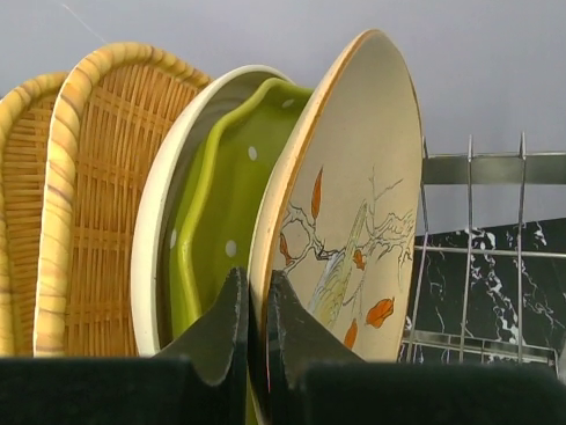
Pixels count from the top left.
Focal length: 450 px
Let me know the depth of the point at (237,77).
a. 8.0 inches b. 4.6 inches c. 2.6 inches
a. 8.0 inches

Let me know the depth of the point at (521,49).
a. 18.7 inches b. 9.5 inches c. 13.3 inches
a. 18.7 inches

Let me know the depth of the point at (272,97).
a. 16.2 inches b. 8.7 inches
b. 8.7 inches

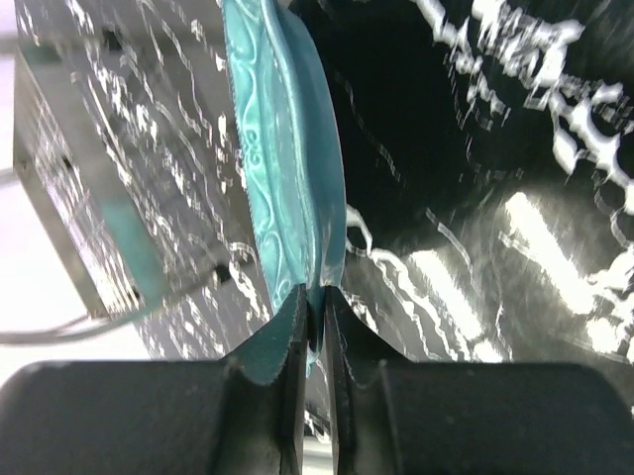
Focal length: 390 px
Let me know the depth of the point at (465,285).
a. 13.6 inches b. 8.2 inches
b. 8.2 inches

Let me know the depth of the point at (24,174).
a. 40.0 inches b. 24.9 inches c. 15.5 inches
b. 24.9 inches

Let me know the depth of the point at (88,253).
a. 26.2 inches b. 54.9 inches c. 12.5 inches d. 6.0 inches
a. 26.2 inches

